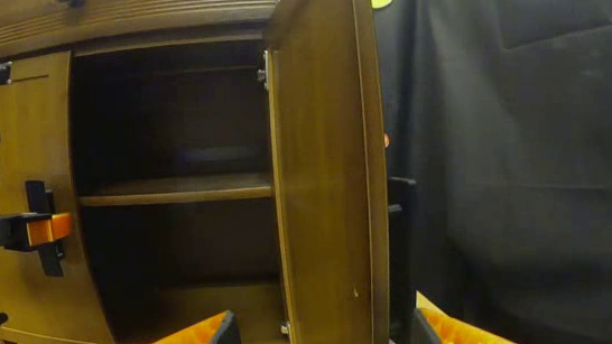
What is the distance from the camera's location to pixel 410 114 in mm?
1140

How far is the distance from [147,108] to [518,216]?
90.4 centimetres

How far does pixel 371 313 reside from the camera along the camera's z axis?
0.173m

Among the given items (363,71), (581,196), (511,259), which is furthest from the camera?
(511,259)

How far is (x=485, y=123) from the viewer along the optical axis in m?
0.850

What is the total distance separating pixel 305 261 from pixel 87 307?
34.9cm

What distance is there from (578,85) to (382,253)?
0.722 m

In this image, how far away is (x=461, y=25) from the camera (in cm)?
92.0

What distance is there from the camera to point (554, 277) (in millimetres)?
634

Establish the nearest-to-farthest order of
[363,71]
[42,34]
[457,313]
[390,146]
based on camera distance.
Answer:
[363,71]
[42,34]
[457,313]
[390,146]

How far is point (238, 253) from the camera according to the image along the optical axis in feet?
2.686

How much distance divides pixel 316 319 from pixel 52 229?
319 mm

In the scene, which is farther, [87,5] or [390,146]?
[390,146]

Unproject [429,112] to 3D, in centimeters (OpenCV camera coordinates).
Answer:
(38.7, -20.9, 106.4)

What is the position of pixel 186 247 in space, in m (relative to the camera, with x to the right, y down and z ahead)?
(-0.281, 0.201, 0.798)

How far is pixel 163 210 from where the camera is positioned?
2.547ft

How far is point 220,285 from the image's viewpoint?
2.530 ft

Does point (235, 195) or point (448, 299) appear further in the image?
point (448, 299)

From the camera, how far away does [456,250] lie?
36.97 inches

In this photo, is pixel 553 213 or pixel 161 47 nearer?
pixel 161 47

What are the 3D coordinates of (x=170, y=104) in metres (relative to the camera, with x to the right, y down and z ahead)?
(-0.298, -0.164, 0.740)

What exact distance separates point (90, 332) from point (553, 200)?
0.922m

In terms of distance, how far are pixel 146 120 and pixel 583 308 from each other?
3.498 ft
